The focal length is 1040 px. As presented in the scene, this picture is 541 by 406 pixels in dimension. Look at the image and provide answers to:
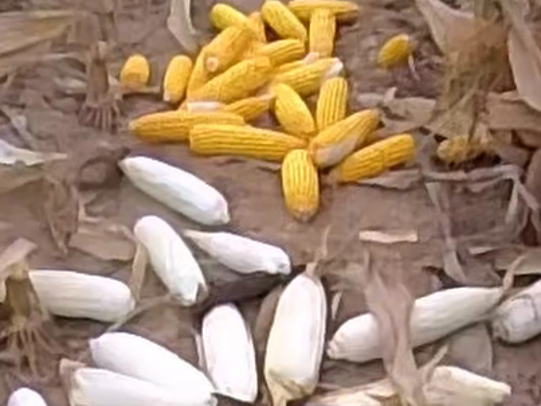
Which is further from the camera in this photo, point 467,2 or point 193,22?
point 193,22

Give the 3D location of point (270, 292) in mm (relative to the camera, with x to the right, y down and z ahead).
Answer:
(0, 114, 1339)

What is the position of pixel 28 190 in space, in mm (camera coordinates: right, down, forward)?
(-362, -19, 1538)

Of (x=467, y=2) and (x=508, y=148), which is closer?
(x=467, y=2)

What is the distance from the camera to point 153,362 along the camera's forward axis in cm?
120.0

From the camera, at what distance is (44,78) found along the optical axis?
1823mm

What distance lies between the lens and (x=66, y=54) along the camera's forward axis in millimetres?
1856

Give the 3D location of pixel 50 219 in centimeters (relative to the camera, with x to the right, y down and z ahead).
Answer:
(-32.1, 2.5, 150.1)

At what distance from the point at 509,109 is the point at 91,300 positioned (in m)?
0.613

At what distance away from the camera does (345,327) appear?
1277 millimetres

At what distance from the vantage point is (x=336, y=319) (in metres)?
1.321

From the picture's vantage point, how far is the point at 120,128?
1.769 metres

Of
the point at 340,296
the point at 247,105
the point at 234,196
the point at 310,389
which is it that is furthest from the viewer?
the point at 247,105

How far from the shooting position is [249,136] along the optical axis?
1.649 m

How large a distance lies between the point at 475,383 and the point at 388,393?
99mm

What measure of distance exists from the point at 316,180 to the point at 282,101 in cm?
23.5

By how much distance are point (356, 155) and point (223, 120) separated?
22.1cm

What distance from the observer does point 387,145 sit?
159.1cm

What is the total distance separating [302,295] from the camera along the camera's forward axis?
1282mm

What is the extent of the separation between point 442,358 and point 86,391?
16.09 inches

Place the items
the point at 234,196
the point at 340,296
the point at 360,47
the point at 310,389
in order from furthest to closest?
the point at 360,47 > the point at 234,196 > the point at 340,296 > the point at 310,389

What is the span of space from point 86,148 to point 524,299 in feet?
2.544

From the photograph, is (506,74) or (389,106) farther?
(389,106)
